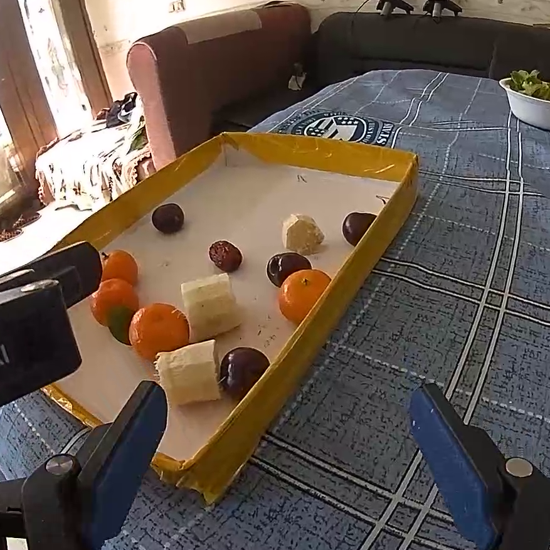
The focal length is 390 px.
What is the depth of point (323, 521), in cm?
14.6
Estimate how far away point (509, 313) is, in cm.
22.3
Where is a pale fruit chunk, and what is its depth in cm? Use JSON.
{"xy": [186, 372], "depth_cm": 18.9}
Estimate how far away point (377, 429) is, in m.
0.180
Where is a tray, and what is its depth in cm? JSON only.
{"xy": [235, 185], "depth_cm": 38.7}
